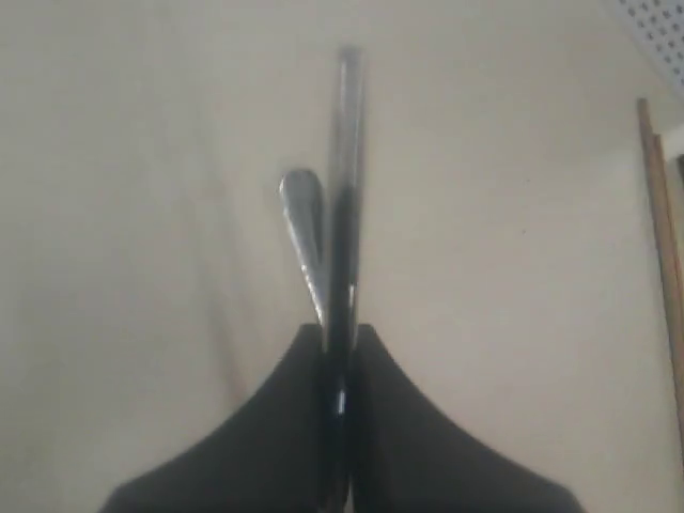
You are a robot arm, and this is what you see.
The image puts the surface at (x=136, y=297) at a depth of 7.5 inches.
The knife @ (x=344, y=160) has a depth from the camera of 9.1 inches.
The scene depth at the surface at (x=82, y=27) is 7.6 inches.
The actual distance between the surface at (x=136, y=297) and the knife @ (x=344, y=160) is close to 4.0 inches.
The surface at (x=555, y=57) and the surface at (x=492, y=465) sit about 10.7 inches from each other.
Of the surface at (x=566, y=145) and the surface at (x=492, y=465), the lower depth value goes to the surface at (x=492, y=465).
The camera is separated from the surface at (x=266, y=153) by 8.6 inches.
